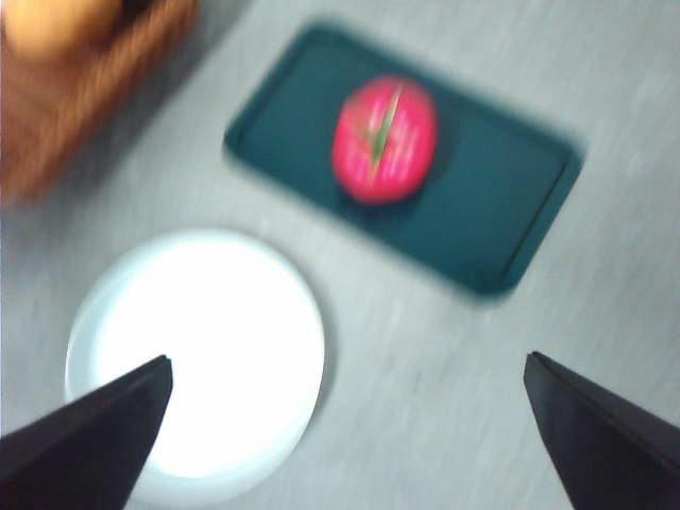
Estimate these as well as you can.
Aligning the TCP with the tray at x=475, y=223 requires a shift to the right.
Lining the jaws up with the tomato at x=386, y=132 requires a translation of 3 cm right and 3 cm up.
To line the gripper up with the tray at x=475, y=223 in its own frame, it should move 10 cm right and 4 cm down.
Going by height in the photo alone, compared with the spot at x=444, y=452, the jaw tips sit higher.
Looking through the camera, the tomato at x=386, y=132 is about 33 cm away.
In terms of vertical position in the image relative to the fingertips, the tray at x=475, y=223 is further up.
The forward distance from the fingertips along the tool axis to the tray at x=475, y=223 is 26 cm.
